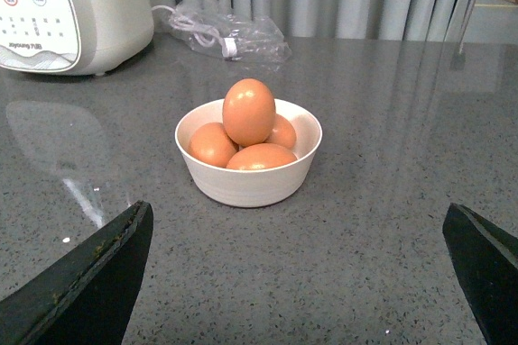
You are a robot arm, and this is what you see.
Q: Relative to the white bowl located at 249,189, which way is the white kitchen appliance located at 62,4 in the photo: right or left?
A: left
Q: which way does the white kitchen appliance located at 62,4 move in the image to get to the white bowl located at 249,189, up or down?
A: down
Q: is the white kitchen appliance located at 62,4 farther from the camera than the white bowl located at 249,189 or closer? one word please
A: farther
